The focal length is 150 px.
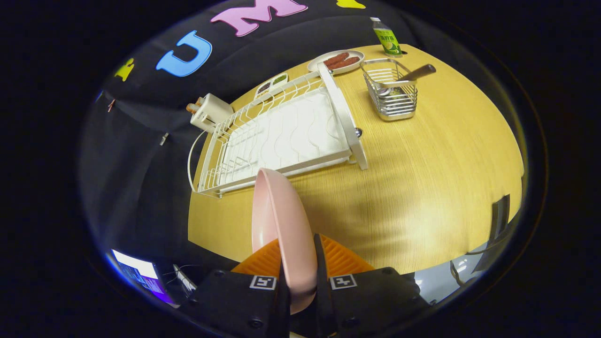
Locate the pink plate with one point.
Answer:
(281, 225)

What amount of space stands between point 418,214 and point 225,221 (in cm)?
44.4

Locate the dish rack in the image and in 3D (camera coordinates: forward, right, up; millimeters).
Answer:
(277, 136), at (353, -66, 106)

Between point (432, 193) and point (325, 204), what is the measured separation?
6.89 inches

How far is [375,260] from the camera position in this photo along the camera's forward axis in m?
0.174

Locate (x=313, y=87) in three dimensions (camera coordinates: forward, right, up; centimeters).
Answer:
(36.8, 2.5, 28.6)

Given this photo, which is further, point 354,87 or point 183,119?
point 183,119

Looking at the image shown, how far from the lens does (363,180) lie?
0.229 m

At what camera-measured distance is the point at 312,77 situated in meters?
0.280

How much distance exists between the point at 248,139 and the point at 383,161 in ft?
1.186

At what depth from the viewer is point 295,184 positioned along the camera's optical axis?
292mm

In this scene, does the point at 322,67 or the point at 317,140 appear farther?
the point at 317,140

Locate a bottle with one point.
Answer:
[386, 40]

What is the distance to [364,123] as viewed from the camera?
0.852 ft

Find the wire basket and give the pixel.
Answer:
[392, 91]

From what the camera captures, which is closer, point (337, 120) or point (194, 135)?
point (337, 120)

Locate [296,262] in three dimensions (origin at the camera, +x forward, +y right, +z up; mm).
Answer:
(76, -5, -59)

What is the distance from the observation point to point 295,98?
13.94 inches

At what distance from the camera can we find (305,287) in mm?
67

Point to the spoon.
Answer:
[408, 77]

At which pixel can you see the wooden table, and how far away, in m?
(422, 178), 0.179 m

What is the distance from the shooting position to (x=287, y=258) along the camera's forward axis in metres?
0.076

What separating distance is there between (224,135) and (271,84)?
28.9 centimetres
